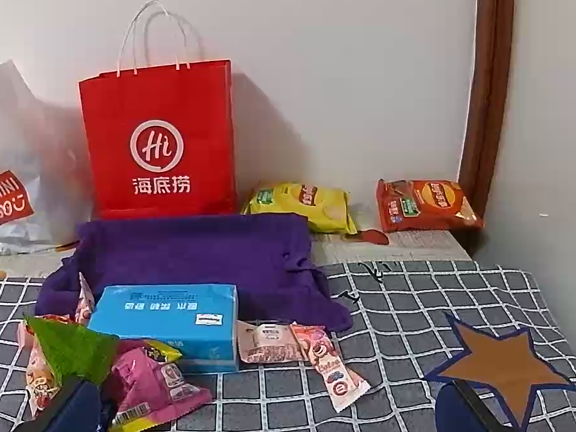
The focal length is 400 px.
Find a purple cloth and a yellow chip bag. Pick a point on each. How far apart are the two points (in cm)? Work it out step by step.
Purple cloth: at (261, 255), depth ≈ 57.7 cm
Yellow chip bag: at (325, 206), depth ≈ 65.3 cm
Offset in the image plane ≈ 13.6 cm
Depth offset = 65.3 − 57.7 = 7.6 cm
Total distance = √(offset in the image plane² + depth offset²) = √(13.6² + 7.6²) = 15.6 cm
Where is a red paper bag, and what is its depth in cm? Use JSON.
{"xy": [158, 125], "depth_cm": 54.9}
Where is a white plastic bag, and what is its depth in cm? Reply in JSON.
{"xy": [15, 162], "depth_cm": 50.6}
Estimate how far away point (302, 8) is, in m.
0.56
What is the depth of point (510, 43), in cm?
53.1
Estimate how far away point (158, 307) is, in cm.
39.9
